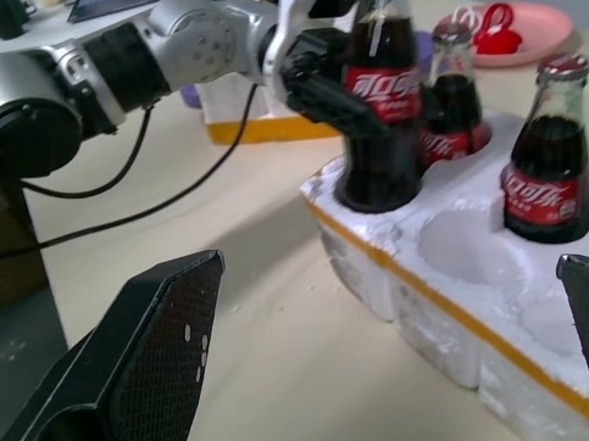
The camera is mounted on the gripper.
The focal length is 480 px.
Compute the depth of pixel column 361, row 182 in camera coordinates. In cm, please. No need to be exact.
33 cm
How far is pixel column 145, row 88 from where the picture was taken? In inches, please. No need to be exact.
14 in
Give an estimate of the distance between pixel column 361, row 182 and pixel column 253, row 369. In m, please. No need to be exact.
0.17 m
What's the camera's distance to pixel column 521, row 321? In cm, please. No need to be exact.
26 cm
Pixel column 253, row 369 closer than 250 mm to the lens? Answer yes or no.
No
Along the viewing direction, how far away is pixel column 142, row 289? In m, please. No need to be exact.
0.07 m
